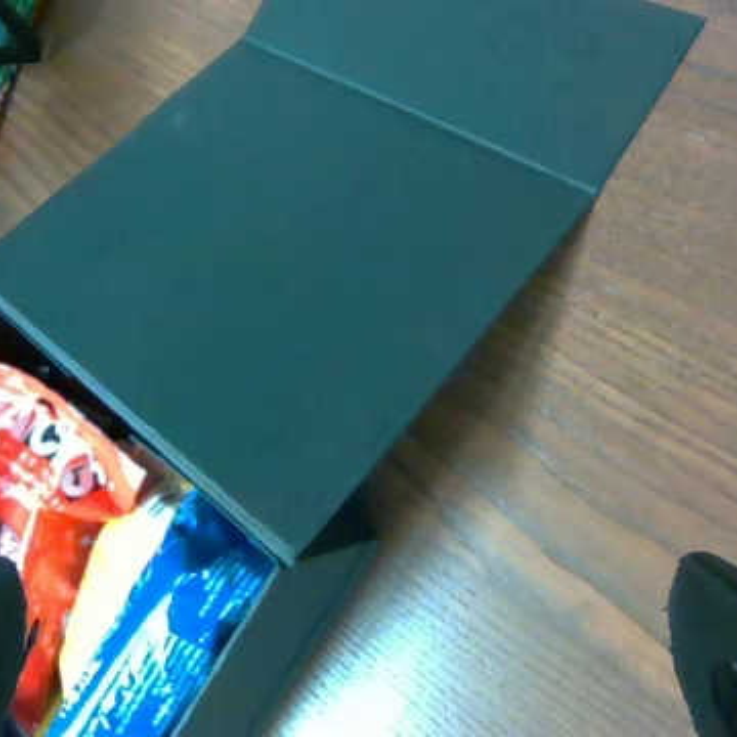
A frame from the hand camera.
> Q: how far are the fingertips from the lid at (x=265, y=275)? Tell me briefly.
Around 18.9 cm to the lid.
